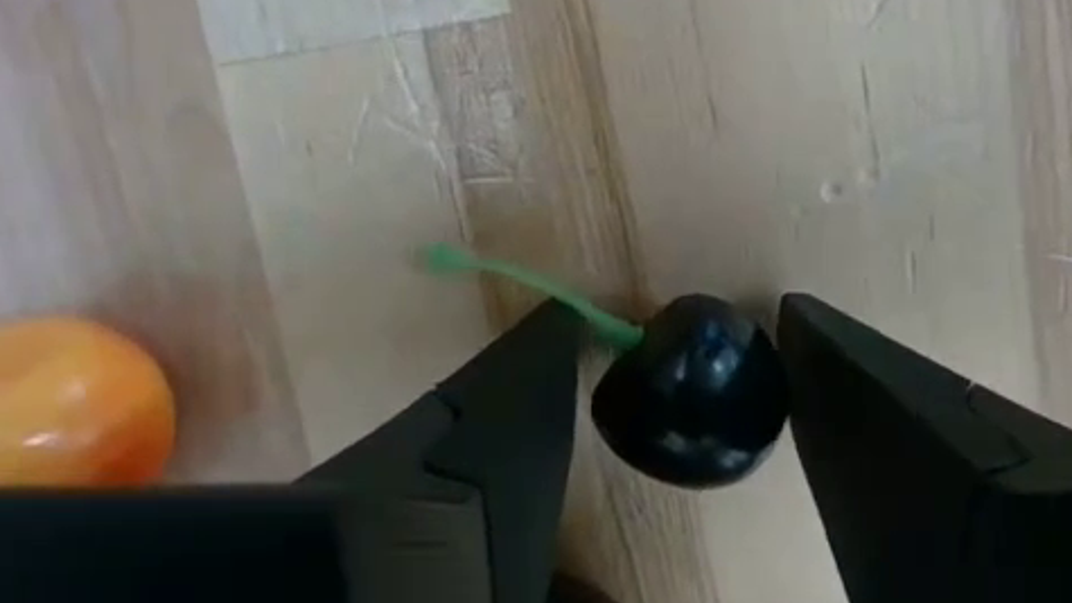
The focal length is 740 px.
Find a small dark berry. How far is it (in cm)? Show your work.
Pixel: (691, 394)
Opposite edges: (636, 469), (760, 329)
Size in pixels = √((760 - 636)² + (469 - 329)²) = 187 px
Actual size ≈ 2.5 cm
Depth = focal length × actual size / size in pixels = 740 × 2.5 / 187 = 9.9 cm
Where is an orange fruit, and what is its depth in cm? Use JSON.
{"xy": [30, 400], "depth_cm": 8.8}
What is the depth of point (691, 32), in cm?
10.3
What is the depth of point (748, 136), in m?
0.106
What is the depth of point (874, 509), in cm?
7.7
